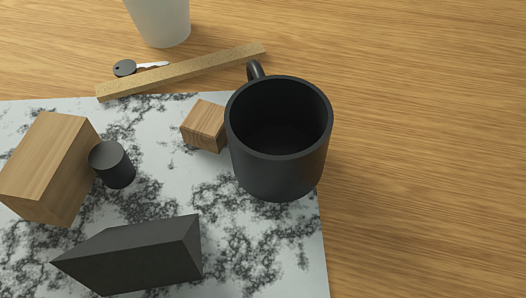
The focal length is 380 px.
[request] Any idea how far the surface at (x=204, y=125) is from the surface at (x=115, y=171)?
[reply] approximately 0.08 m
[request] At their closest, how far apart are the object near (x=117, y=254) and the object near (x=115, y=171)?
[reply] approximately 0.03 m
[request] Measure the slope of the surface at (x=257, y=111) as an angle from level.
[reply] approximately 89°
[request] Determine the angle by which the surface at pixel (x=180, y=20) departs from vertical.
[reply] approximately 7°
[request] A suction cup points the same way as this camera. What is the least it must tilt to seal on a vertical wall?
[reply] approximately 56°
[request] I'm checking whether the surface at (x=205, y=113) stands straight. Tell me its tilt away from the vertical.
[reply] approximately 90°
